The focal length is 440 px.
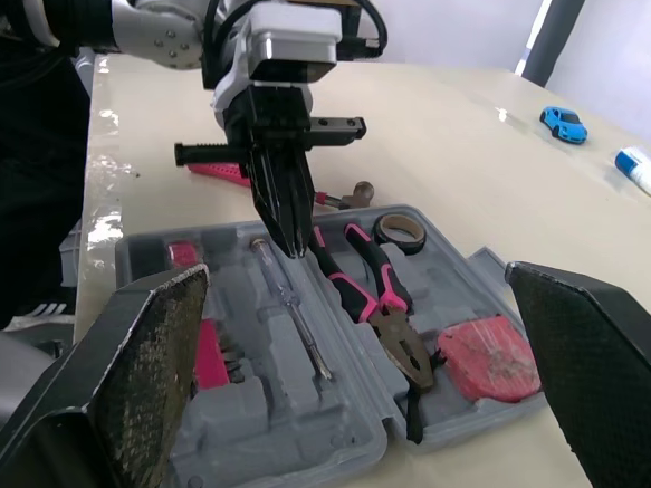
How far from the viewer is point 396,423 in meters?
0.221

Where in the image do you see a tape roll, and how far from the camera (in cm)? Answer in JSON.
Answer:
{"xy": [398, 226], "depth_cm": 35.5}

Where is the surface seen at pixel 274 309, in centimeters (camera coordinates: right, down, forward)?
(-3.3, 4.1, 27.4)

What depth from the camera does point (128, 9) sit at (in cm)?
27.8

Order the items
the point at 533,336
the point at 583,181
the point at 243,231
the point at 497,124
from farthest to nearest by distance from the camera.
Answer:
the point at 497,124 → the point at 583,181 → the point at 243,231 → the point at 533,336

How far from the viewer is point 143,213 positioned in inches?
14.04

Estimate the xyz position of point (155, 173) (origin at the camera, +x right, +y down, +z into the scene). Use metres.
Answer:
(-0.161, -0.067, 0.408)

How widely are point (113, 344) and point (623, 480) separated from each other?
78 mm

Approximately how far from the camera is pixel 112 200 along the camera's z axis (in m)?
0.367

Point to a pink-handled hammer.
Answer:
[221, 171]

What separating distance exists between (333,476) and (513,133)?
532 millimetres

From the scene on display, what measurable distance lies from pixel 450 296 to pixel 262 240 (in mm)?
140

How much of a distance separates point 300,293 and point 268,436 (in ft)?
0.315

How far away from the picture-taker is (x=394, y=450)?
222 millimetres

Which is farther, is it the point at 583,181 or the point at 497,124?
the point at 497,124

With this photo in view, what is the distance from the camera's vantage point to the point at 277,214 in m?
0.248

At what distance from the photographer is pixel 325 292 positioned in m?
0.287

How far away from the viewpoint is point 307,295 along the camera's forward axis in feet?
0.929

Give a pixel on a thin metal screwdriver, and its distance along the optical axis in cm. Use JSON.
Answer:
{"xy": [294, 317], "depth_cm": 26.9}

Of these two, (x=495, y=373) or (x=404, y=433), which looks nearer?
(x=404, y=433)
